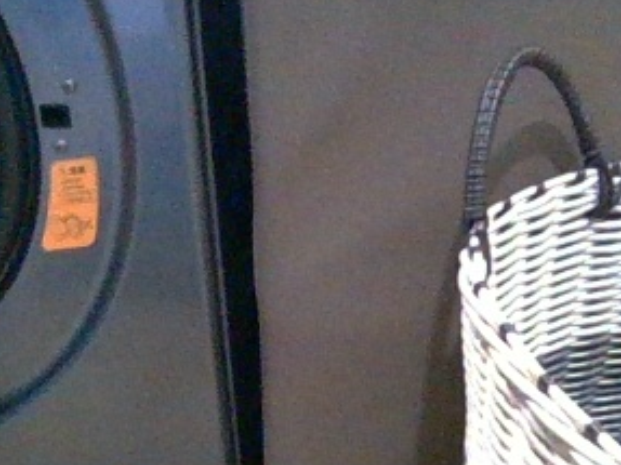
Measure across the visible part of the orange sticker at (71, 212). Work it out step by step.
True size ≈ 5.7 cm
Endpoints: (71, 161), (71, 247)
Apparent size = 247 - 161 = 86 px
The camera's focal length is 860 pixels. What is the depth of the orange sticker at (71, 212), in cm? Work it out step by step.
Depth = focal length · true size / apparent size = 860 · 5.7 / 86 = 57.0 cm
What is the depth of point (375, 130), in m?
0.525
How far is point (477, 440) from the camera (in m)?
0.424
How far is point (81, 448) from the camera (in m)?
0.654
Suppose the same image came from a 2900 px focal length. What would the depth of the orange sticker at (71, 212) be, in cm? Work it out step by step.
Depth = focal length · true size / apparent size = 2900 · 5.7 / 86 = 192.2 cm
